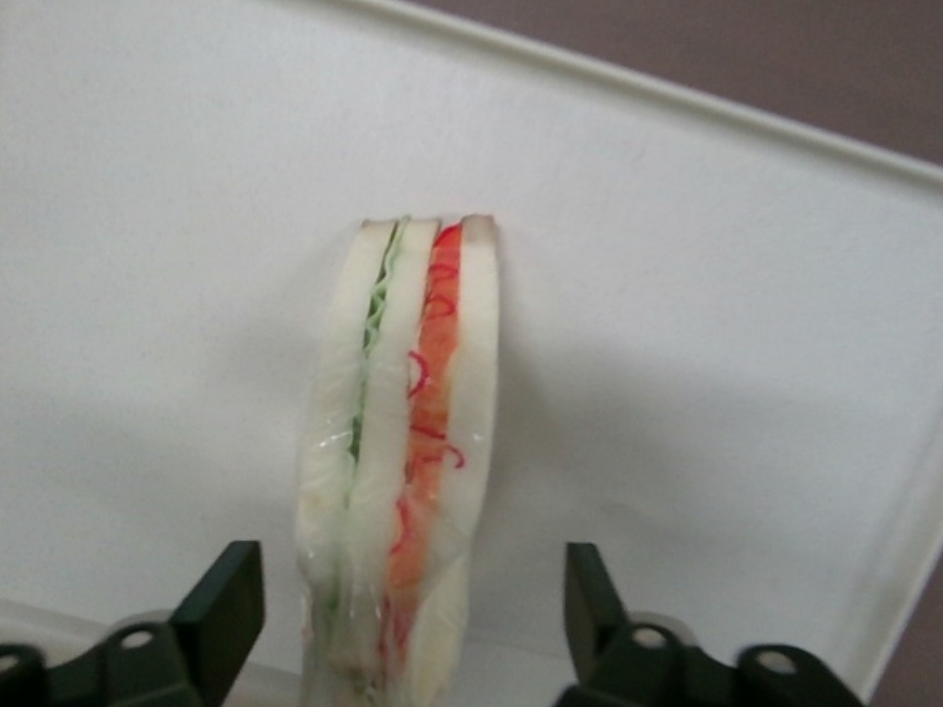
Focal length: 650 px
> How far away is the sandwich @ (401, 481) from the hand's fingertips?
21 millimetres
